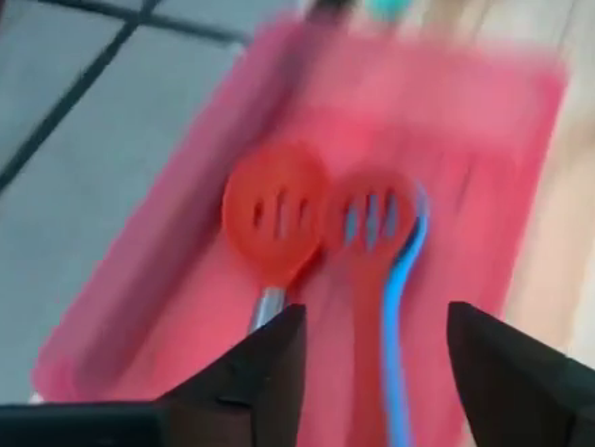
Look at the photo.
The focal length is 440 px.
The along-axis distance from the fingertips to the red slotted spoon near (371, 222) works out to 132 mm.
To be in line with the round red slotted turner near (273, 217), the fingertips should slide 54 mm left.
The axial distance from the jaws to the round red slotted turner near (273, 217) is 166 mm.
